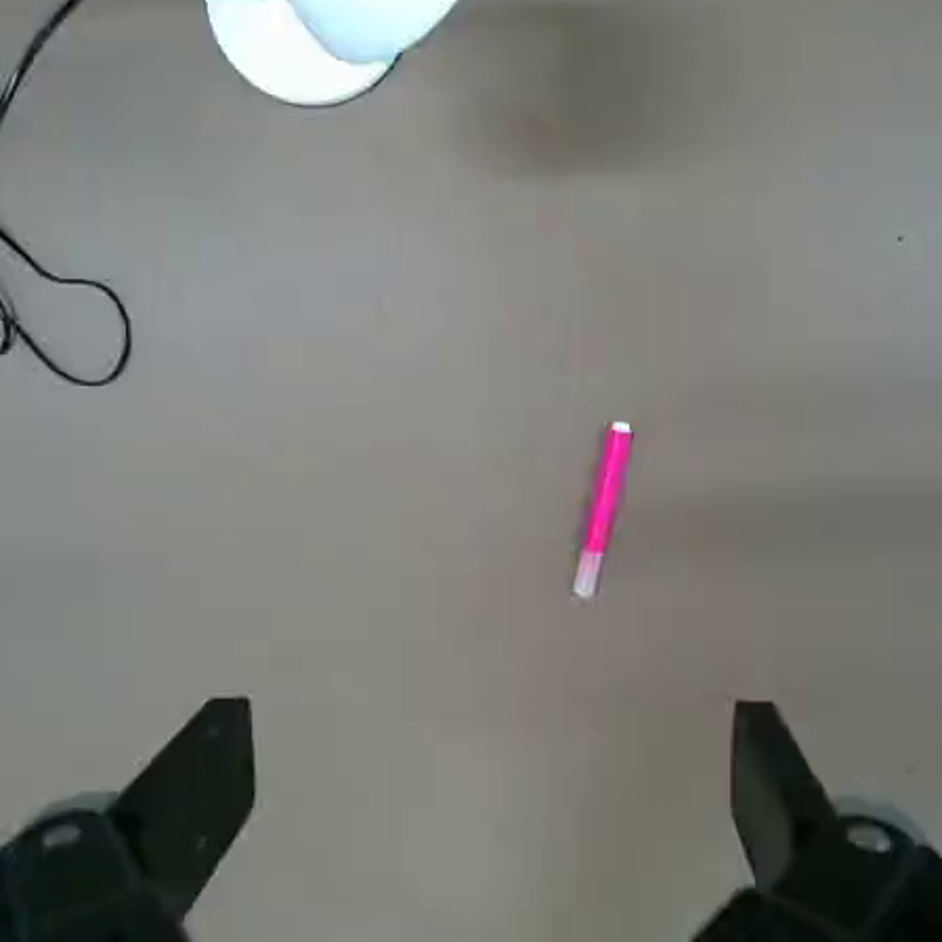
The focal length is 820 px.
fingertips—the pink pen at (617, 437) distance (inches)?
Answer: 17.2 inches
